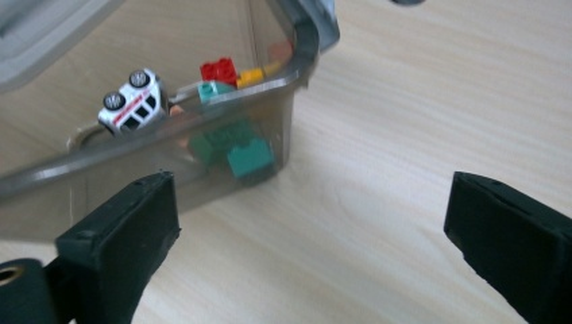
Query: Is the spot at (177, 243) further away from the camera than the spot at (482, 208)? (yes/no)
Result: yes
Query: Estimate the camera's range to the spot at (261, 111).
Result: The camera is 15.9cm from the spot at (261, 111).
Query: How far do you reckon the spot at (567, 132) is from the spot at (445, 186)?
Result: 12.0cm or so.
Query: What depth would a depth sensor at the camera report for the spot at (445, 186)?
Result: 23.6cm, roughly.
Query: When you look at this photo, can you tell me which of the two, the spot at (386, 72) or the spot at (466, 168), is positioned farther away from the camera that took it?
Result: The spot at (386, 72) is the farther one.
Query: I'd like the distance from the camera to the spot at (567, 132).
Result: 24.8cm, roughly.
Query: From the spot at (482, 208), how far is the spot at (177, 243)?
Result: It's about 21.3cm.
